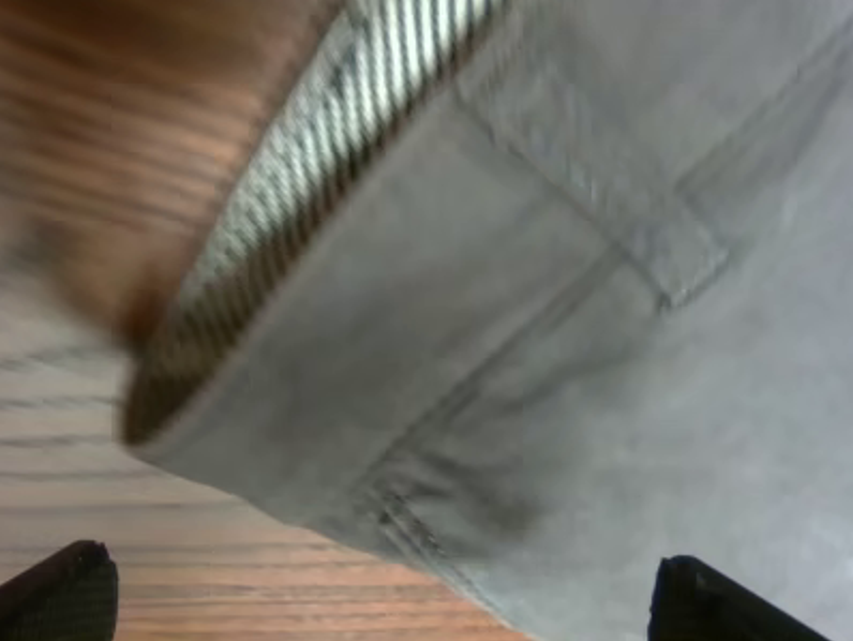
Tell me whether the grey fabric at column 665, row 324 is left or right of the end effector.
Right
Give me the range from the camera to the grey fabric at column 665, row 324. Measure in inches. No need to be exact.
5 inches
